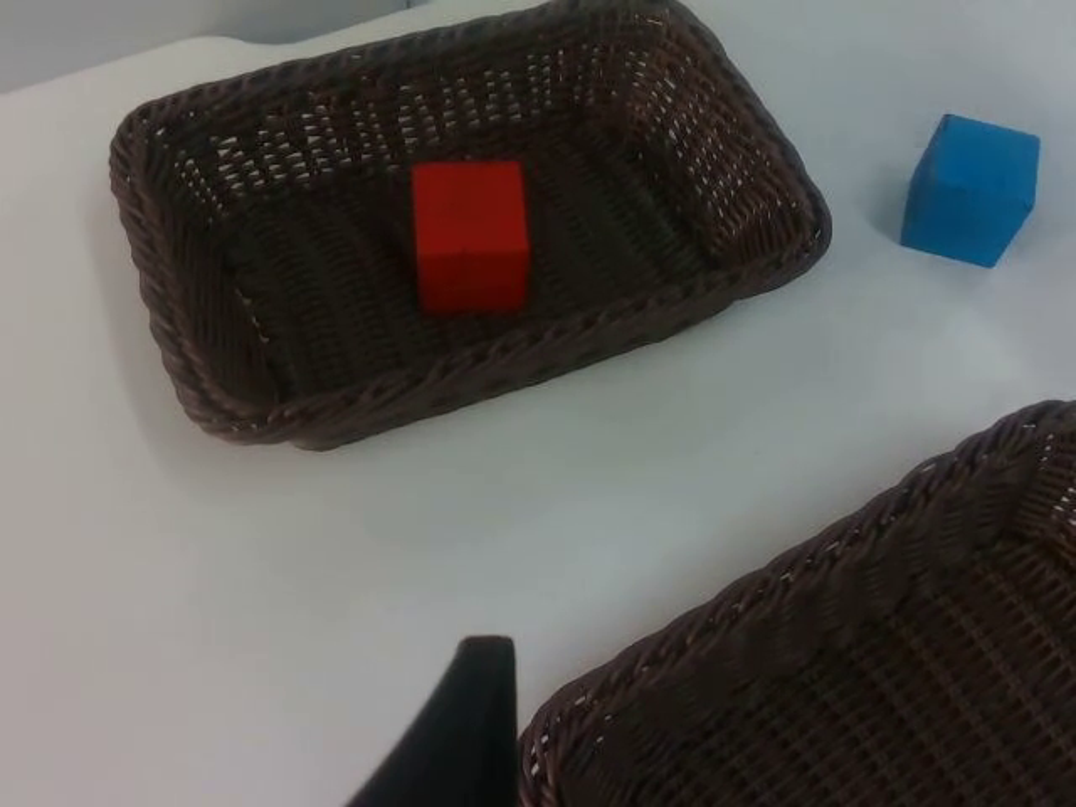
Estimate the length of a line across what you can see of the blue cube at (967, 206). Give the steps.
Physical span ≈ 6.9 cm
Endpoints: (954, 260), (989, 123)
Apparent span = √((989 − 954)² + (260 − 123)²) = 141 px
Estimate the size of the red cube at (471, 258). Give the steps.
Physical span ≈ 6.8 cm
Endpoints: (468, 162), (474, 312)
Apparent span = √((474 − 468)² + (312 − 162)²) = 150 px
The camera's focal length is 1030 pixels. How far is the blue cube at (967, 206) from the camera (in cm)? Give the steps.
Distance from the camera = focal length × physical span / apparent span = 1030 × 6.9 / 141 = 50.4 cm
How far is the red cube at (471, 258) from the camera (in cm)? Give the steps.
Distance from the camera = focal length × physical span / apparent span = 1030 × 6.8 / 150 = 46.7 cm
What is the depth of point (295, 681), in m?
0.42
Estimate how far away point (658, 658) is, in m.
0.37
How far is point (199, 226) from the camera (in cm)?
49.1
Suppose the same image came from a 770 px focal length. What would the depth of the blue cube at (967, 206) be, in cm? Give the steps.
Distance from the camera = focal length × physical span / apparent span = 770 × 6.9 / 141 = 37.7 cm
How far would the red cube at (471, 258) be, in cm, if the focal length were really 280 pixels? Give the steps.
Distance from the camera = focal length × physical span / apparent span = 280 × 6.8 / 150 = 12.7 cm
